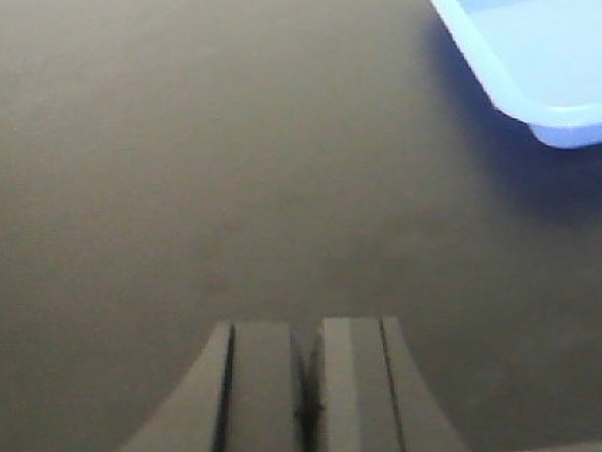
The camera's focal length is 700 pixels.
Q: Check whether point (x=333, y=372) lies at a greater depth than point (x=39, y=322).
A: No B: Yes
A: A
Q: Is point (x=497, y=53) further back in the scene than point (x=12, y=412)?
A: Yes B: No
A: A
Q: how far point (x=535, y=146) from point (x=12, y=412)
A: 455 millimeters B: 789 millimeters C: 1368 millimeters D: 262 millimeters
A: D
